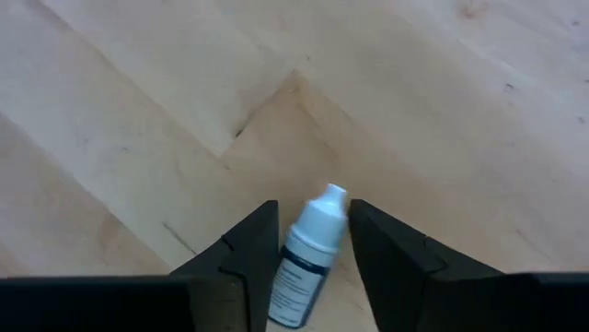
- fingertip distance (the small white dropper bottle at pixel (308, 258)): 0.7 inches
